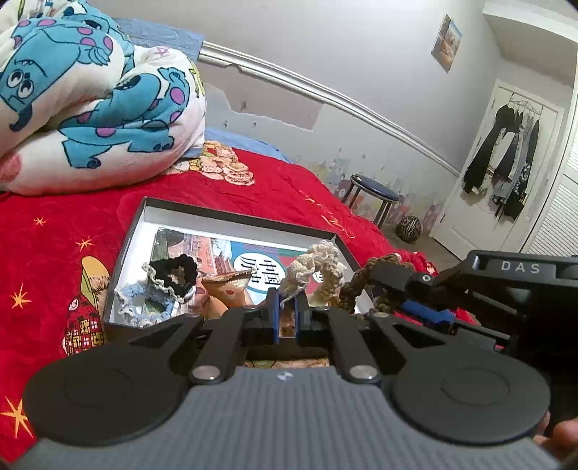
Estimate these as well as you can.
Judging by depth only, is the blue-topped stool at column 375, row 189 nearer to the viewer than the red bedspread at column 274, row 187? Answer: No.
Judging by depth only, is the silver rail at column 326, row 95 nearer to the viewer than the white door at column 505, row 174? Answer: Yes.
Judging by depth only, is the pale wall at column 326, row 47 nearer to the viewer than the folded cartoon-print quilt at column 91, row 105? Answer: No.
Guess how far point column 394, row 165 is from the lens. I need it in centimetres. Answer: ~192.7 cm.
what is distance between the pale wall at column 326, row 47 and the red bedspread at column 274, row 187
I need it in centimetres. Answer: ~106.5 cm.
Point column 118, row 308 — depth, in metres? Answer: ~0.203 m.
